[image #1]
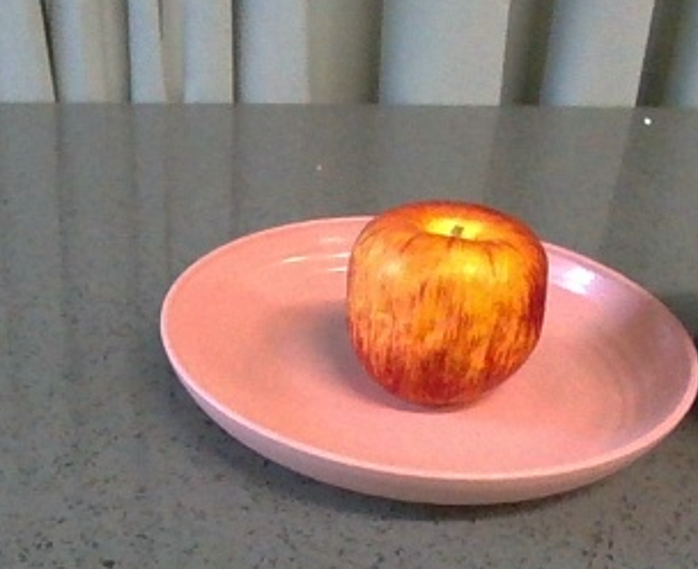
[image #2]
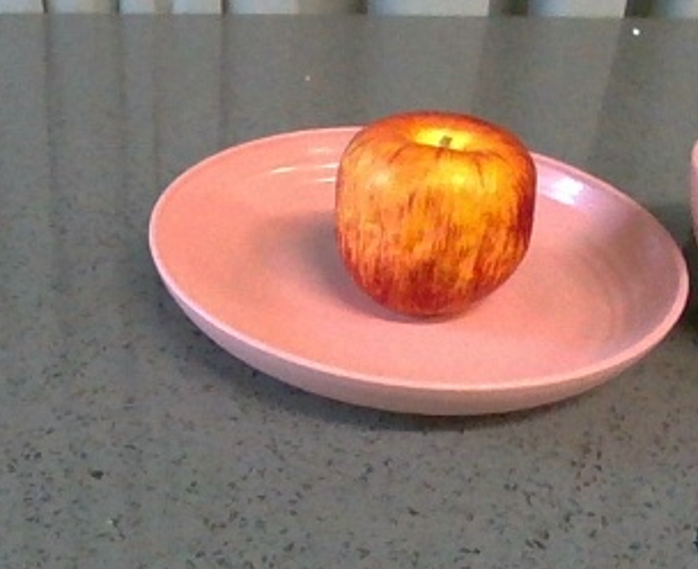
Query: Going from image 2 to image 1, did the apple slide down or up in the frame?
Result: down
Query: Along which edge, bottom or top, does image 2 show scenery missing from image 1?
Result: bottom
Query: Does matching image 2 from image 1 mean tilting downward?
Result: yes
